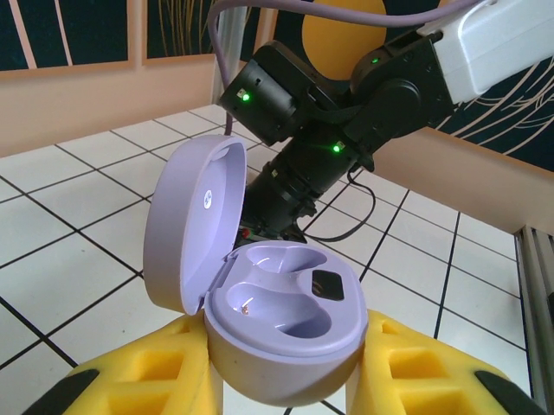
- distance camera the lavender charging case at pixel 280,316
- It's about 8.2 cm away.
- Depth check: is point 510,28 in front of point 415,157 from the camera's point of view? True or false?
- True.
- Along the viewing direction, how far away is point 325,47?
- It's roughly 71.7 cm from the lens.
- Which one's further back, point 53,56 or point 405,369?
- Point 53,56 is further.
